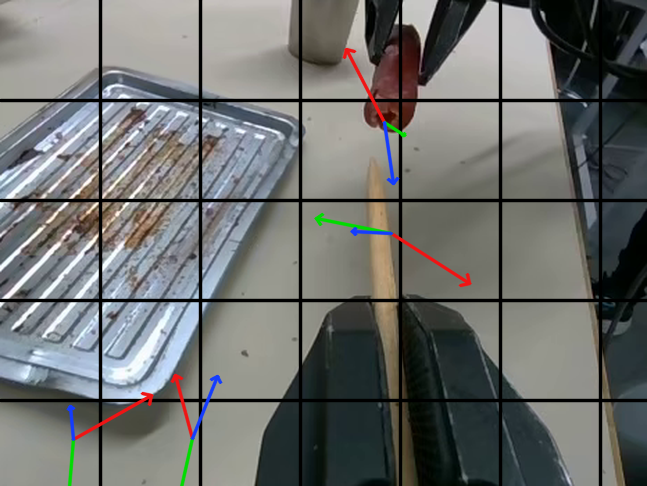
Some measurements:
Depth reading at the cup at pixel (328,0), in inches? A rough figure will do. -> 17
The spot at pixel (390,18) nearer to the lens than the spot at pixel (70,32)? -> Yep.
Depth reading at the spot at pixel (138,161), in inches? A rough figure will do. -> 12
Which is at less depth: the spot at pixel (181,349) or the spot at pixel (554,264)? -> spot at pixel (181,349)
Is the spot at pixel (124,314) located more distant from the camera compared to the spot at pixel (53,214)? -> Nope.
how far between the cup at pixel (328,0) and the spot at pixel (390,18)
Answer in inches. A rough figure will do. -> 10
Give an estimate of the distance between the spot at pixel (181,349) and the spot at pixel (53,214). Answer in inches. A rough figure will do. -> 4
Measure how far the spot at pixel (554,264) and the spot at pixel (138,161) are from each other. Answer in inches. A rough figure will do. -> 10
